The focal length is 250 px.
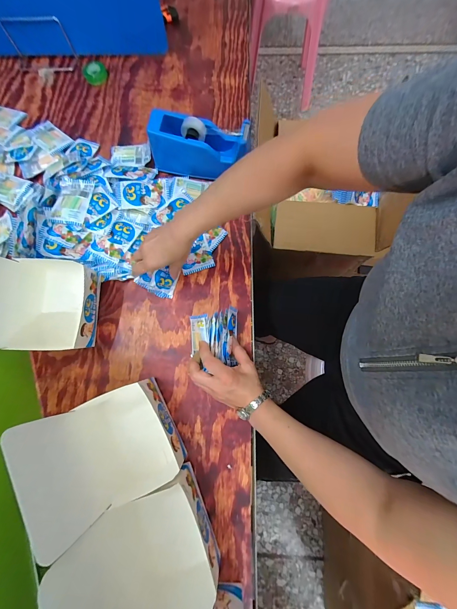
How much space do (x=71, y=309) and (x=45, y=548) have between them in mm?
354

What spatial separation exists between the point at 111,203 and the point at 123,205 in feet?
0.083

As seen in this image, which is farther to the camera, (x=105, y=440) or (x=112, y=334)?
(x=112, y=334)

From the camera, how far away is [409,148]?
208 mm

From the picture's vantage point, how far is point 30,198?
0.555 meters

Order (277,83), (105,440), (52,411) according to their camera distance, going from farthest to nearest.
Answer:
(277,83), (52,411), (105,440)

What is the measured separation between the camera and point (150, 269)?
17.23 inches

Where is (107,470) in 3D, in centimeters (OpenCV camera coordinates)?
(-18.0, 24.7, 37.8)

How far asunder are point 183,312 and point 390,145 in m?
0.389

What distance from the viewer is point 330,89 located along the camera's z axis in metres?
1.478

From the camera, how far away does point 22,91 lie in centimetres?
66.6

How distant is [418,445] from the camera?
0.202m

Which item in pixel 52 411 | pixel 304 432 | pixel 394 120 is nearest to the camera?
pixel 394 120

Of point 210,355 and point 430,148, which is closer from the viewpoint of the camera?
point 430,148

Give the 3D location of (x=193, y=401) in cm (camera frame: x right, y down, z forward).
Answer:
(-6.3, 17.4, 45.5)

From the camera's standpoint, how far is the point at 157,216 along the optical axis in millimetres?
519

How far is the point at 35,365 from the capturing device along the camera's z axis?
483 mm

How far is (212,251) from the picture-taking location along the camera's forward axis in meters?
0.519

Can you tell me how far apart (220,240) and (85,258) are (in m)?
0.261

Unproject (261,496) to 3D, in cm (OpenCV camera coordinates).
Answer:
(12.5, 72.4, 95.5)

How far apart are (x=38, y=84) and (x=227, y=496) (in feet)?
3.469

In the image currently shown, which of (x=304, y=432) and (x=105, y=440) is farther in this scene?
(x=105, y=440)

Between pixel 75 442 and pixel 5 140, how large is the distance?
2.359 feet
